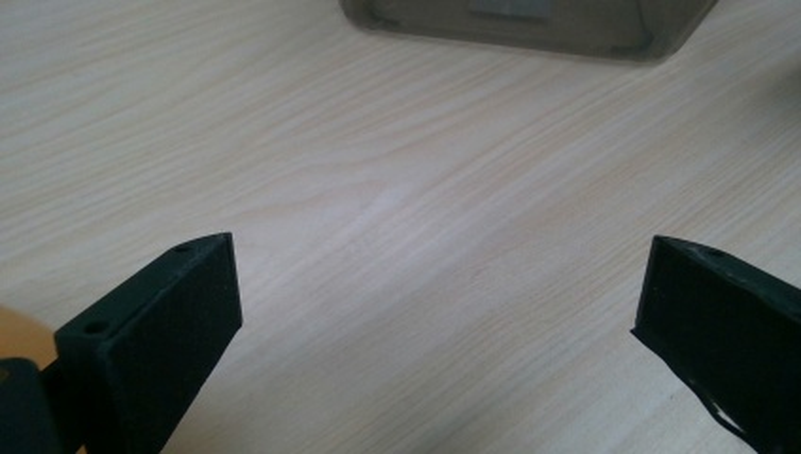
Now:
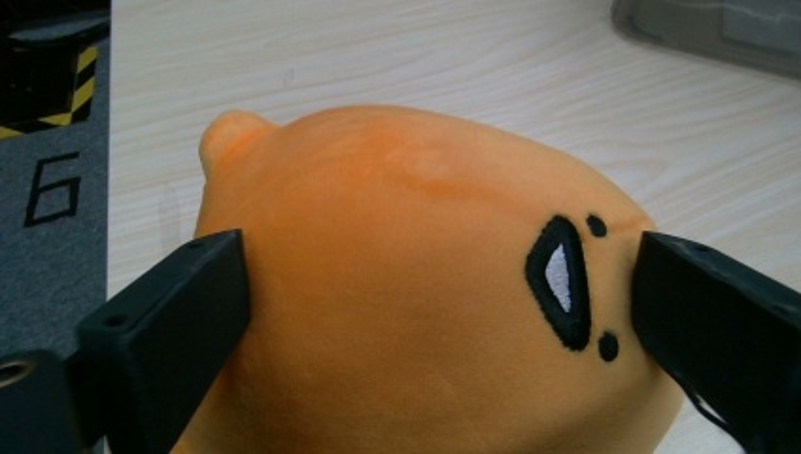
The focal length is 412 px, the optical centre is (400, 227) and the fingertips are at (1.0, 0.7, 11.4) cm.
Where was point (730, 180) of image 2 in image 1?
[459, 190]
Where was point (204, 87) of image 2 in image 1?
out of view
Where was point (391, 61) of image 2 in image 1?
[56, 107]
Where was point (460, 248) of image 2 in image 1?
out of view
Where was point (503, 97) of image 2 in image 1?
[194, 131]
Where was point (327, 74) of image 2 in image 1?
out of view
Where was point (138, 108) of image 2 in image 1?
out of view
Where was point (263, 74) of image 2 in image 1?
out of view
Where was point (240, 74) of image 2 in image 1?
out of view
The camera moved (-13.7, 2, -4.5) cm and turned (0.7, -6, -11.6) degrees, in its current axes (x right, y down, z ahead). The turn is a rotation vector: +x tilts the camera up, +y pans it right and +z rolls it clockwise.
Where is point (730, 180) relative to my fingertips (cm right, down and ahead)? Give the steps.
Match in image 1: (459, 190)
Lens distortion: small
With the camera's turn undone = (459, 190) rotated by (-0.7, 6, 11.6) degrees = (509, 212)
Parallax in x = 509 − 730 = -221 px
Pixels from centre = 509 − 400 = 109 px
Depth = (focal length × move right − pixels from centre × move ahead) ÷ parallax = (412 × (-13.7) − 109 × (-4.5)) ÷ (-221) = (-5644.4 − (-490.5)) ÷ (-221) = -5153.9 ÷ (-221) = 23.3 cm
Right of the camera ≈ 18.9 cm
Down from the camera ≈ -2.7 cm
From the fingertips = (right, down, depth) − fingertips = (18.9, -2.7, 23.3) − (1.0, 0.7, 11.4) = (17.9, -3.4, 11.9) cm
Between the fingers? no
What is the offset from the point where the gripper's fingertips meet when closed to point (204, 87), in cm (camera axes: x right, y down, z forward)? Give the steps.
Match in image 1: out of view, so can't triangulate
Depth ≈ 26.7 cm
Right of the camera = (x − centre x) × depth ÷ focal length = (204 − 400) × 26.7 ÷ 412 = -12.7 cm
Down from the camera = (y − centre y) × depth ÷ focal length = (87 − 227) × 26.7 ÷ 412 = -9.1 cm
From the fingertips = (right, down, depth) − fingertips = (-12.7, -9.1, 26.7) − (1.0, 0.7, 11.4) = (-13.7, -9.8, 15.3) cm
Between the fingers? no
